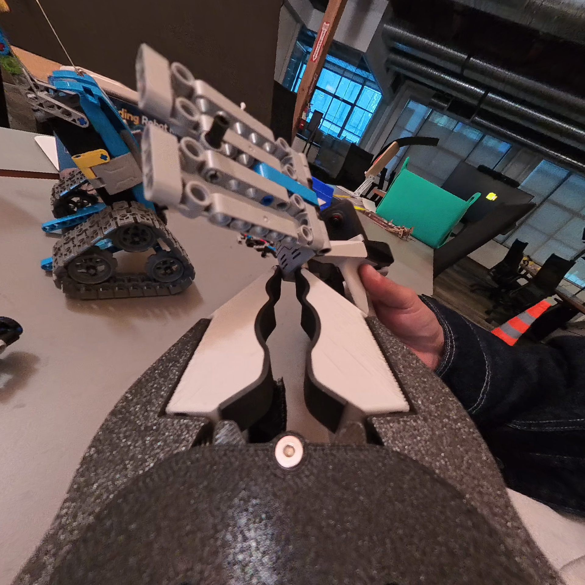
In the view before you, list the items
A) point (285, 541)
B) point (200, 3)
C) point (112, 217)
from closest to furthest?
1. point (285, 541)
2. point (112, 217)
3. point (200, 3)

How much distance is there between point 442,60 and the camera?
3986mm

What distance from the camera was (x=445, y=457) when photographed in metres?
0.054

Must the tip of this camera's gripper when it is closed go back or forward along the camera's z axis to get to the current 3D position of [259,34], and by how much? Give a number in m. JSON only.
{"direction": "forward", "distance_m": 0.306}

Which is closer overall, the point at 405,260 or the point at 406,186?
the point at 405,260

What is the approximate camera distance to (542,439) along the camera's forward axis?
26.2cm

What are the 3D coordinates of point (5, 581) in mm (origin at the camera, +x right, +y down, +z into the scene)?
(-120, 121, 103)

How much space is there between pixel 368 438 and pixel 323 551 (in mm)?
26

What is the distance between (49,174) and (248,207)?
0.445 metres

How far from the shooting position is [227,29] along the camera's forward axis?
0.412 meters

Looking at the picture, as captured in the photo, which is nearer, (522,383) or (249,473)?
(249,473)

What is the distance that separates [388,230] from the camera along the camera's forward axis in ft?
3.808

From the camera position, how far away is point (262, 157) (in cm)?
9.4

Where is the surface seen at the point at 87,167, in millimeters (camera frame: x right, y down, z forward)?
(-160, -98, 192)

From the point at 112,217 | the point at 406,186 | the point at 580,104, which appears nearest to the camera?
the point at 112,217

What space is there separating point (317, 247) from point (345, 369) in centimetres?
5.7

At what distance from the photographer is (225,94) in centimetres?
44.1

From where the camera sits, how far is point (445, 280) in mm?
3890

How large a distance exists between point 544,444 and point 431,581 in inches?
13.80

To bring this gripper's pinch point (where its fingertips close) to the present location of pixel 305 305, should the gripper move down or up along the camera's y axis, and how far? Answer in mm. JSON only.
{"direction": "down", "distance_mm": 20}

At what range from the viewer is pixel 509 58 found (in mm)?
3507

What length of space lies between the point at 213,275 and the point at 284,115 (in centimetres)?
158.0

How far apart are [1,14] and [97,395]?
38.9 cm

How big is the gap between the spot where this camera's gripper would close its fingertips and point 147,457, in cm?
11.5

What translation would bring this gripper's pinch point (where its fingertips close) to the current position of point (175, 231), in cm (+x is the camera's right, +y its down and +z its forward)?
(-17.8, -7.8, 21.9)

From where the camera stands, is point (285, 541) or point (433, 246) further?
point (433, 246)

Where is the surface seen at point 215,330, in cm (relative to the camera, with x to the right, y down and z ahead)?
(-2.8, 1.4, 8.8)
